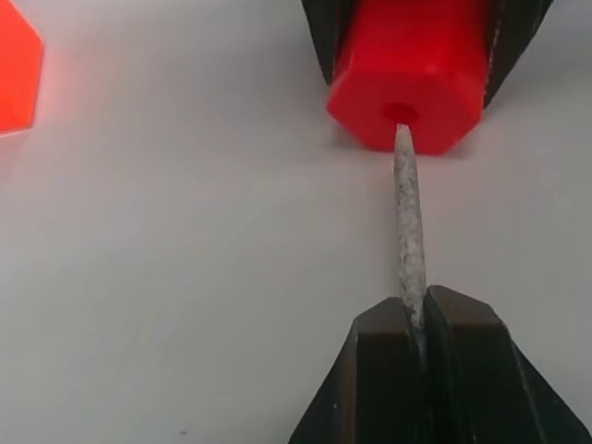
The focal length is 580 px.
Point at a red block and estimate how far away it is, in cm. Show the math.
Position in the image: (412, 68)
Opposite edges: (345, 43), (486, 61)
Apparent size = sqrt((486 - 345)**2 + (61 - 43)**2) = 142 px
True size ~ 2.7 cm
Depth = focal length * true size / apparent size = 580 * 2.7 / 142 = 11.0 cm
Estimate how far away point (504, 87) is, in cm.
13.1
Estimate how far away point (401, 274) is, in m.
0.11
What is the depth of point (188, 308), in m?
0.12
